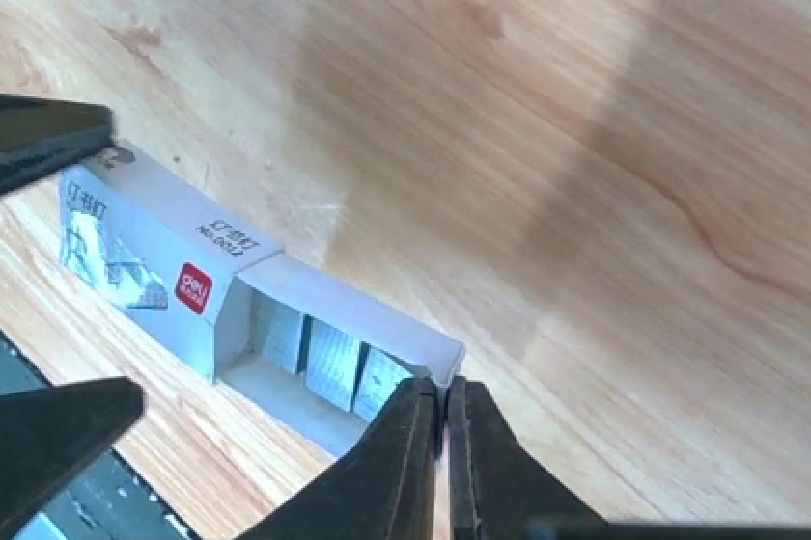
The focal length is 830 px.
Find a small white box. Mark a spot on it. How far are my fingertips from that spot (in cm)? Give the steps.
Where the fingertips would meet: at (406, 398), depth ≈ 14.9 cm
Small white box: at (286, 336), depth ≈ 16.6 cm
Ahead = object depth - fingertip depth = 16.6 - 14.9 = 1.7 cm
Right of the fingertips ≈ -2.5 cm
Down from the fingertips ≈ -1.0 cm
Straight-line distance = √(ahead² + right² + down²) = √(1.7² + (-2.5)² + (-1.0)²) = 3.2 cm
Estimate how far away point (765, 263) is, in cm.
13.5
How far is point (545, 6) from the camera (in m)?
0.139
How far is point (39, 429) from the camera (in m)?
0.203
